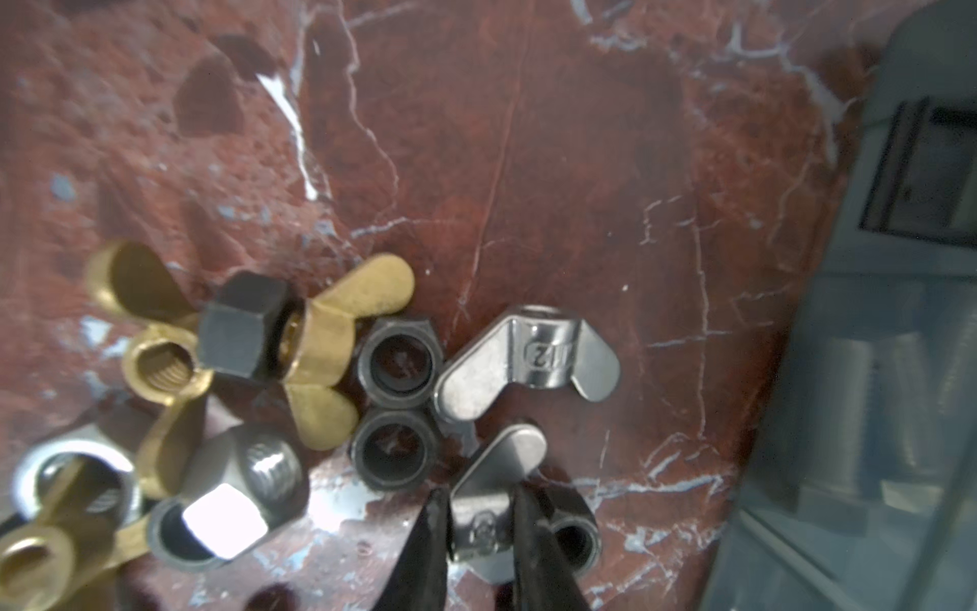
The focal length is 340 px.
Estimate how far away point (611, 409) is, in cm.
10.6
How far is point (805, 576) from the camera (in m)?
0.093
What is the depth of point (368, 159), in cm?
8.5
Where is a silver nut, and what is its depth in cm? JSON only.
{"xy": [402, 355], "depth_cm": 9.3}
